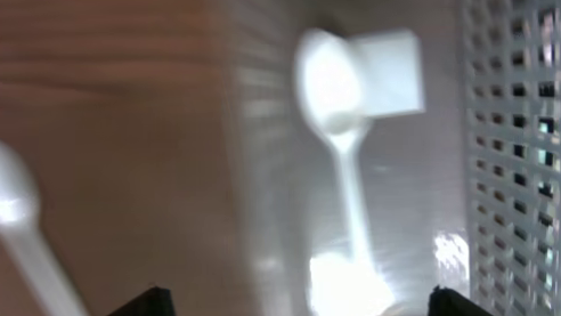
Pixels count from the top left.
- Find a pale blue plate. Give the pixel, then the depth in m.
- I can't spot any pale blue plate.
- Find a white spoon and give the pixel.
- x=346, y=167
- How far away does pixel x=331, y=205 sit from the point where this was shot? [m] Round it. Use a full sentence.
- The camera depth at pixel x=331, y=205 is 0.24 meters.
